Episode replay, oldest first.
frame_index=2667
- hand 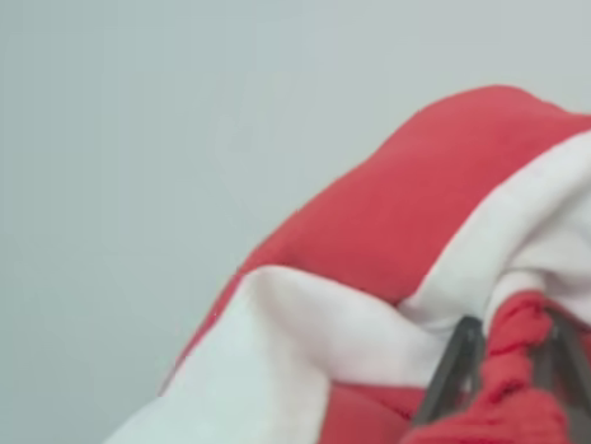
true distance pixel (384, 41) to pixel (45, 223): 0.332 m
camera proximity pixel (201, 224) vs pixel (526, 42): pixel (526, 42)
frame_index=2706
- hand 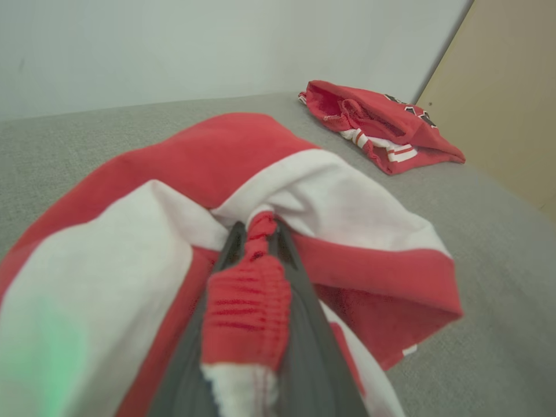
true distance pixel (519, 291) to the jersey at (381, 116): 0.215 m
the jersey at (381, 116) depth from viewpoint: 0.329 m
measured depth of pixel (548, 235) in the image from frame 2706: 0.348 m
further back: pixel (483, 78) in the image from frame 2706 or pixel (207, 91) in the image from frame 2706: pixel (483, 78) in the image from frame 2706
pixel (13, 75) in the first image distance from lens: 0.530 m
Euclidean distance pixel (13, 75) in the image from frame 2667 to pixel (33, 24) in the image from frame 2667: 0.046 m
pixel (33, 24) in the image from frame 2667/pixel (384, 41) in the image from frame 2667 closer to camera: pixel (384, 41) in the image from frame 2667
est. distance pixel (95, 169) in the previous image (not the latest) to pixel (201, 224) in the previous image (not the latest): 0.086 m
